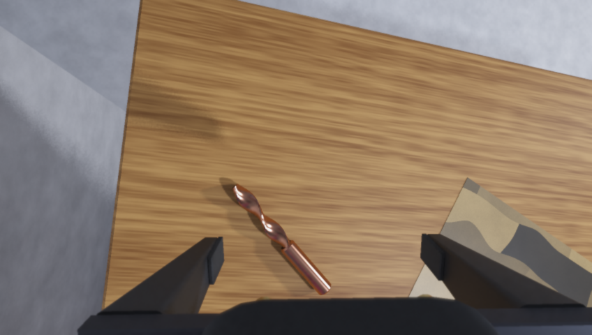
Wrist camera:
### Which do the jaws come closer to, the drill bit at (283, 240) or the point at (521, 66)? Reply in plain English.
If you compare the drill bit at (283, 240) and the point at (521, 66), the one nearest the gripper jaws is the drill bit at (283, 240).

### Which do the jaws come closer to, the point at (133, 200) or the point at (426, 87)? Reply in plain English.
If you compare the point at (133, 200) and the point at (426, 87), the one nearest the gripper jaws is the point at (133, 200).

